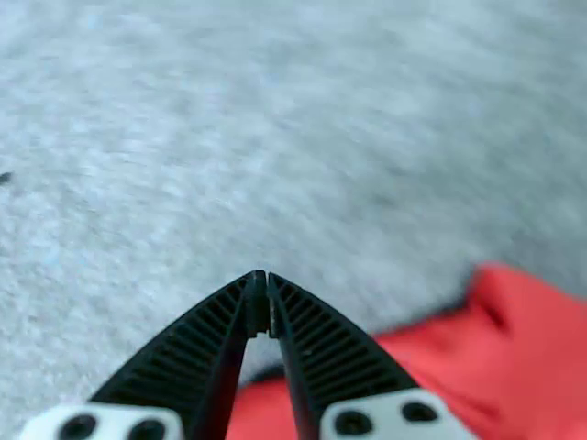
Depth of the surface at [69, 333] from the viewer?
A: 0.203 meters B: 0.141 meters
A: 0.203 meters
What is the depth value of the surface at [459, 23]?
A: 0.034 meters B: 0.141 meters C: 0.069 meters
B: 0.141 meters
Depth difference? the surface at [271, 180] vs. the surface at [179, 368].
A: 0.159 meters B: 0.076 meters C: 0.110 meters
B: 0.076 meters
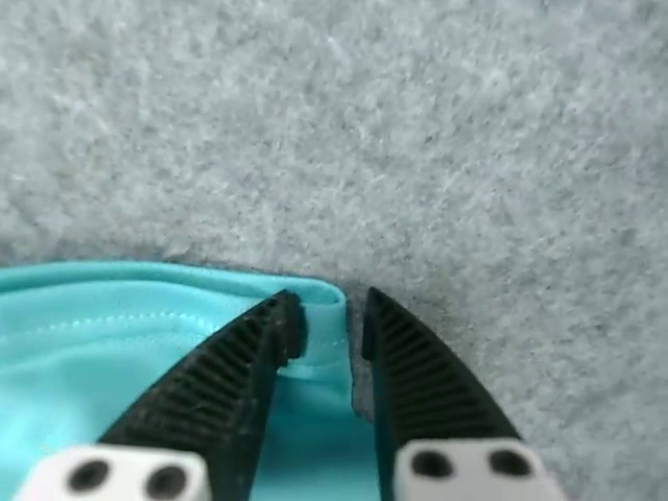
Depth of the teal shirt at [126, 344] from the viewer?
A: 0.056 meters B: 0.258 meters C: 0.120 meters D: 0.553 meters
C: 0.120 meters
What is the depth value of the surface at [422, 191]?
A: 0.110 meters B: 0.174 meters C: 0.276 meters
A: 0.110 meters
